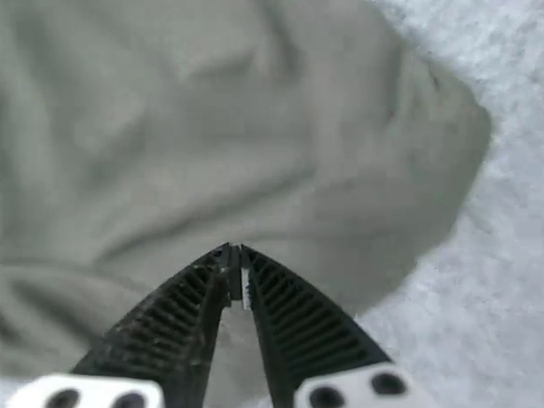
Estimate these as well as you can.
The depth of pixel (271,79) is 154 mm.
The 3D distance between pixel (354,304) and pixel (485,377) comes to 78 mm.
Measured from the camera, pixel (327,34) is 149 mm away.
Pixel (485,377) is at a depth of 200 mm.
